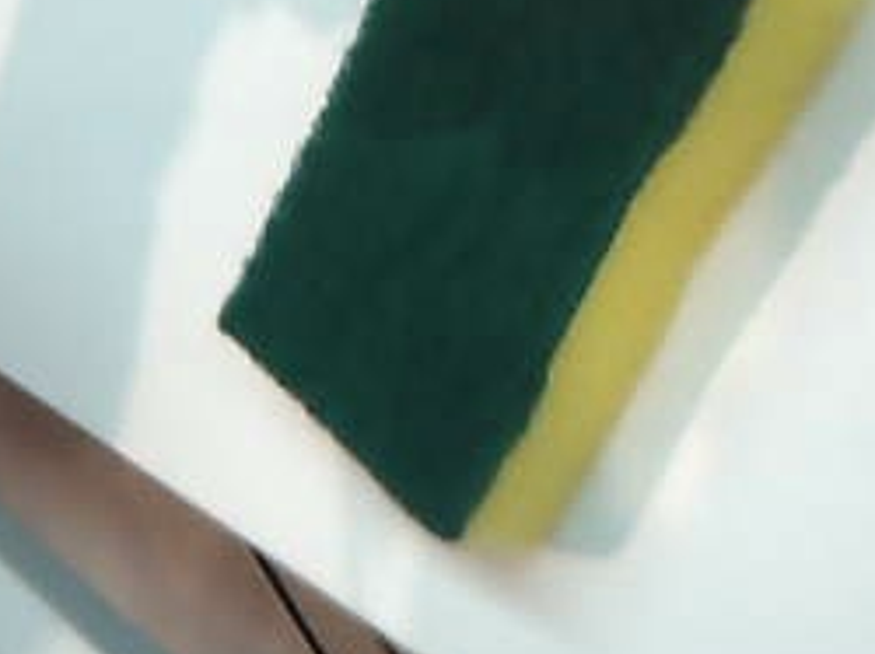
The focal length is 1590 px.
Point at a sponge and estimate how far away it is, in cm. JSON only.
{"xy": [589, 47], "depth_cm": 23.5}
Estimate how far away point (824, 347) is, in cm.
23.3
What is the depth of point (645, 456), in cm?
25.7
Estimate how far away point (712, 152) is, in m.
0.232
